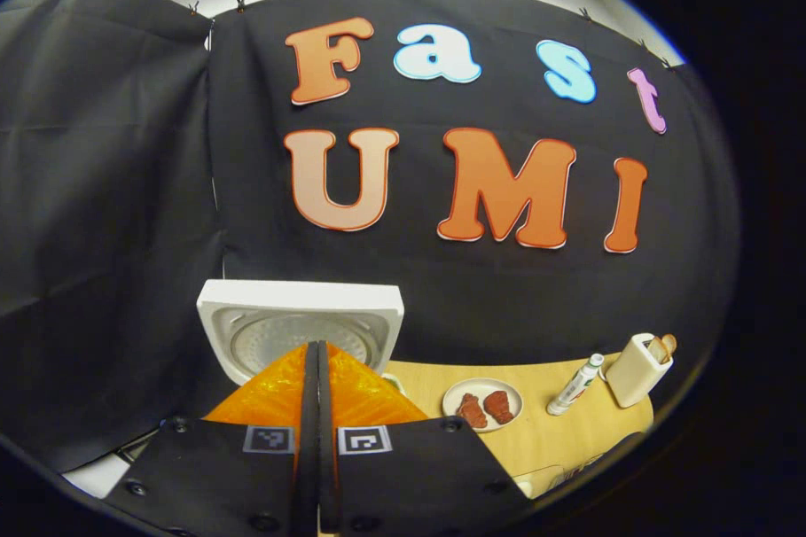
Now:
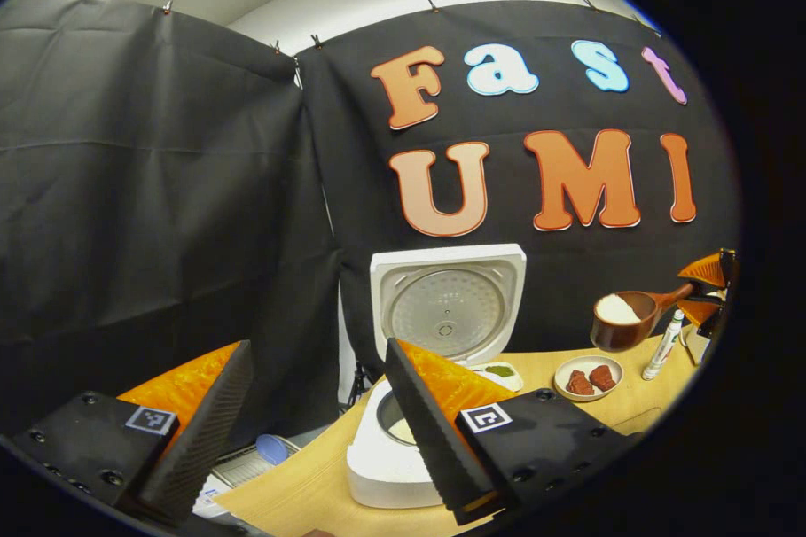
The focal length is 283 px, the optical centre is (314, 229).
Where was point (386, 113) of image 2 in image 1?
[290, 86]
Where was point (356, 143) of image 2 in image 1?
[254, 115]
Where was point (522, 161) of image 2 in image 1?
[437, 159]
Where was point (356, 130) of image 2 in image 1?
[256, 101]
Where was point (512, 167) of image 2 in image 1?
[424, 164]
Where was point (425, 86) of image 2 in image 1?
[341, 60]
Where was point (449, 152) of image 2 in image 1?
[353, 137]
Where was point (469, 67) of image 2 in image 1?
[400, 46]
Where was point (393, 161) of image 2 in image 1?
[288, 140]
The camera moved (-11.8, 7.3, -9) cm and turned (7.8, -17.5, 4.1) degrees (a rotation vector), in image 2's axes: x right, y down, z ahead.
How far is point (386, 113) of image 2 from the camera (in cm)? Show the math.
Same point in image 1: (290, 86)
Lens distortion: too large to triangulate
Estimated depth ≈ 91.7 cm
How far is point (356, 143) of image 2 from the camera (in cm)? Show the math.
Same point in image 1: (254, 115)
Lens distortion: too large to triangulate
Estimated depth ≈ 103.6 cm
